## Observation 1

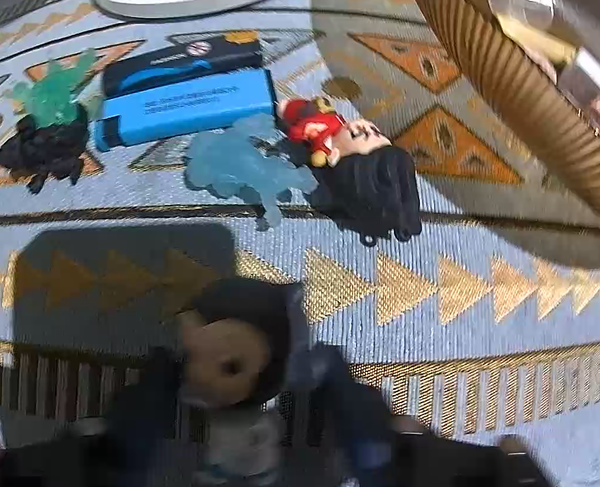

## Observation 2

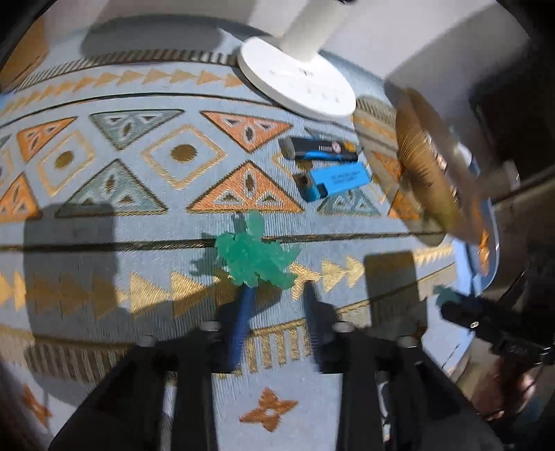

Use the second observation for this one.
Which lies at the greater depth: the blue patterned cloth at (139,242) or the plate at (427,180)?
That's the plate.

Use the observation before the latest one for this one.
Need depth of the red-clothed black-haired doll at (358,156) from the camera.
4.7 inches, roughly.

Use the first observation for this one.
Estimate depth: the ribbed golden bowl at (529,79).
Roughly 3.5 inches.

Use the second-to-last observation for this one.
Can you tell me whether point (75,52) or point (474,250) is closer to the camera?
The closer one is point (474,250).

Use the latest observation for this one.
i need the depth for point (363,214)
Roughly 7.7 inches.

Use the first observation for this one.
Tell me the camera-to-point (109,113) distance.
I'd estimate 5.5 inches.

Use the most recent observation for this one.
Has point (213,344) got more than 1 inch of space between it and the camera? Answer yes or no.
yes

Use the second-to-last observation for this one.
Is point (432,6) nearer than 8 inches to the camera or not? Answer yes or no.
yes

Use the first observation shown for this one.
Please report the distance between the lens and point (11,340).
I'd say 4.6 inches.

